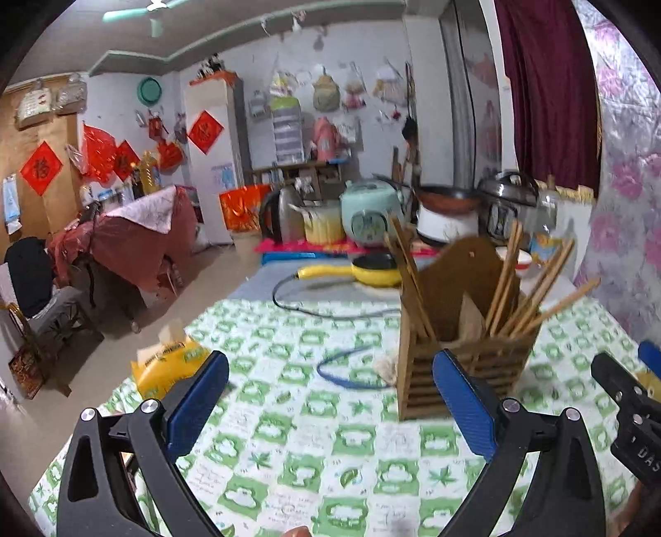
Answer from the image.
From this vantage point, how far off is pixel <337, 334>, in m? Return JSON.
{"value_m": 0.427}
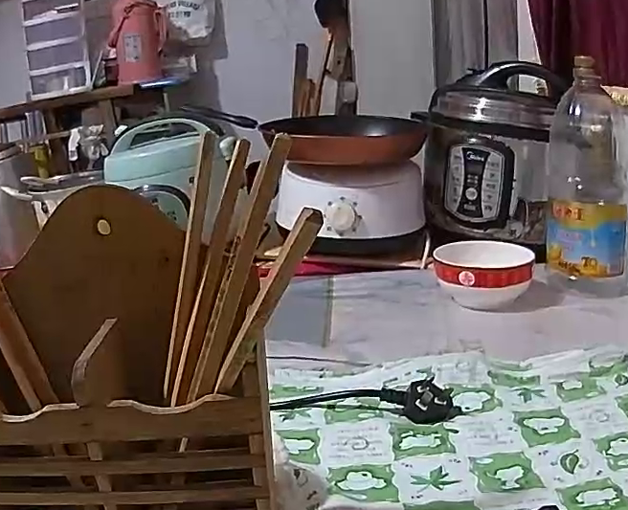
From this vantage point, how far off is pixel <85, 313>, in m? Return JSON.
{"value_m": 0.270}
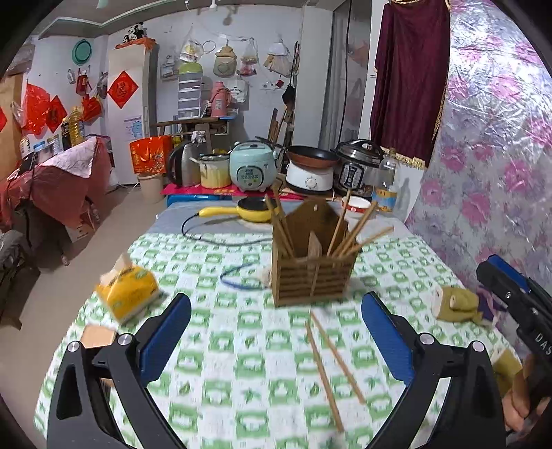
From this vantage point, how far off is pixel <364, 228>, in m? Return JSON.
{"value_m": 0.713}
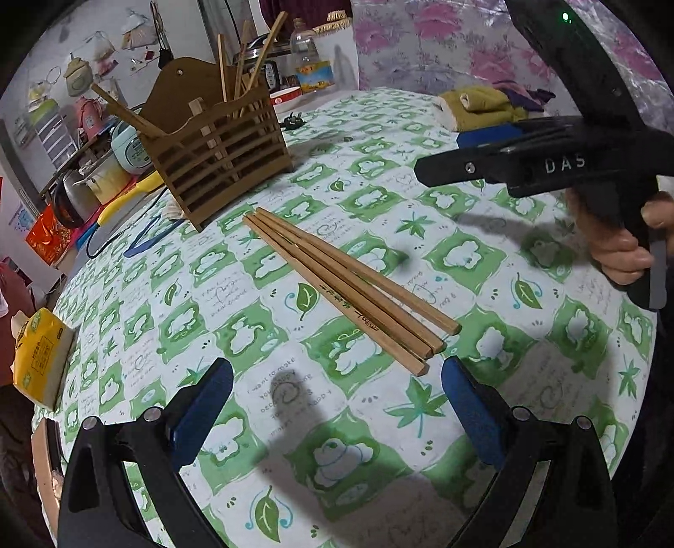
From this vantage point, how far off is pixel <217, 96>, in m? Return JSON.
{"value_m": 0.223}
